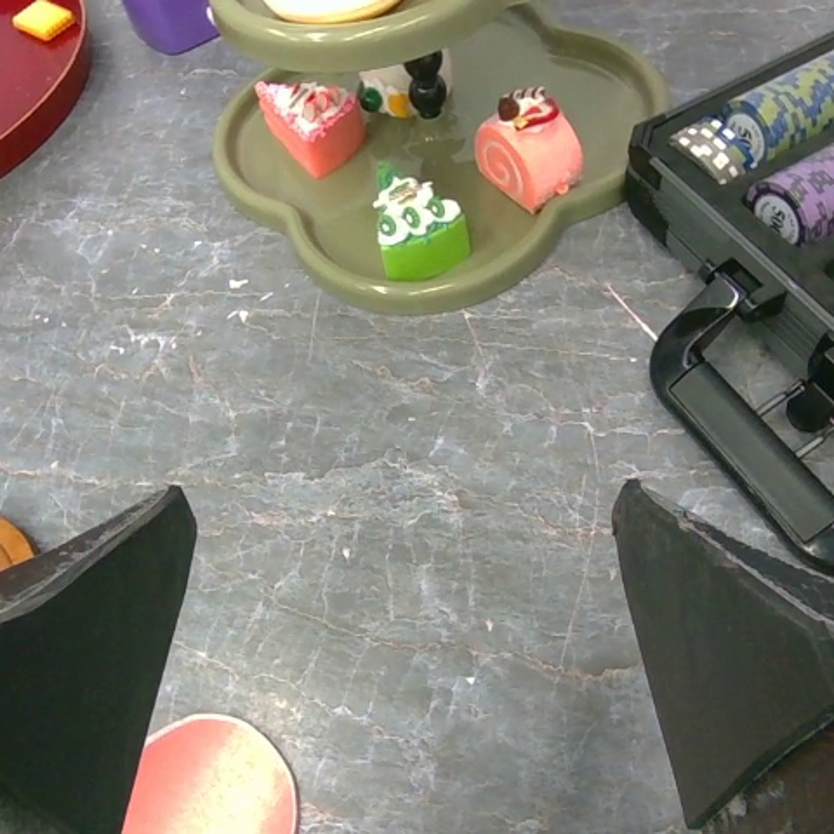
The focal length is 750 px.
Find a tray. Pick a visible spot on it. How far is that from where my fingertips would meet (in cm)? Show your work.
Where the fingertips would meet: pixel (401, 504), depth ≈ 15.0 cm
Tray: pixel (610, 91), depth ≈ 46.7 cm
Forward = object depth − fingertip depth = 46.7 − 15.0 = 31.7 cm
Right of the fingertips ≈ 12.7 cm
Down from the fingertips ≈ -22.2 cm
Straight-line distance = √(forward² + right² + down²) = √(31.7² + 12.7² + (-22.2)²) = 40.7 cm
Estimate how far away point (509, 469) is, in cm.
35.4
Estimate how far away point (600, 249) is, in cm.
41.3
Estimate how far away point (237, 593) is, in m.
0.343
